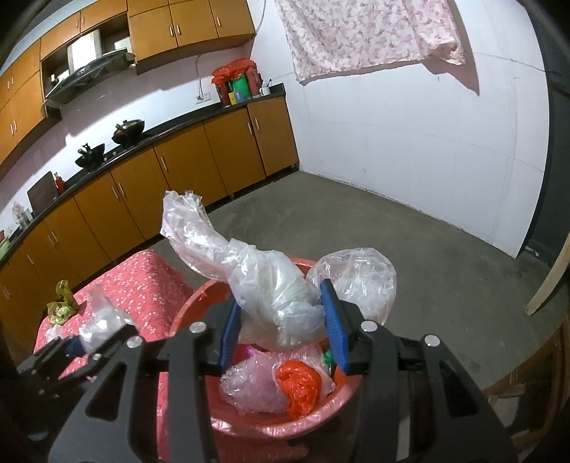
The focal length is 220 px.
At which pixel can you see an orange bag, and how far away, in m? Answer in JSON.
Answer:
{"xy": [299, 381], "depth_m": 0.255}

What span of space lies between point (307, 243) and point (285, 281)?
3.562 feet

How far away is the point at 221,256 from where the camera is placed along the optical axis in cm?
11.1

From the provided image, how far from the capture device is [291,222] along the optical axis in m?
1.392

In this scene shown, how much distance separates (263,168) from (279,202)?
438mm

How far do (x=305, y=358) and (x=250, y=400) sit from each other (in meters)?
0.110

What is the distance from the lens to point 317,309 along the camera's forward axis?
0.335 ft

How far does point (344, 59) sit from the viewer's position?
3.234 feet

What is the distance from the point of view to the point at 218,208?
5.967 ft

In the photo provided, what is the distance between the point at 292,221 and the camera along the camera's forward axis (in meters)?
1.407

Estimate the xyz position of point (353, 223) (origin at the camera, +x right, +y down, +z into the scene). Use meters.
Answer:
(0.403, -0.053, 1.240)

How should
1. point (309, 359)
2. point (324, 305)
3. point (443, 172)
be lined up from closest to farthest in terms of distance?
point (324, 305) → point (309, 359) → point (443, 172)

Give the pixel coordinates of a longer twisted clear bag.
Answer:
[257,281]

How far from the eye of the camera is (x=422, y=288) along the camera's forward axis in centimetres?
76.1

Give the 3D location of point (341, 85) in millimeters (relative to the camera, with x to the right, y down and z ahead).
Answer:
(369, -952, 1149)

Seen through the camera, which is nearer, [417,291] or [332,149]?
[417,291]

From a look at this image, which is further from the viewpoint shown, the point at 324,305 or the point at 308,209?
the point at 308,209

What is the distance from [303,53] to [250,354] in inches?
68.49

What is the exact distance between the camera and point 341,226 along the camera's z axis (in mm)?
1240
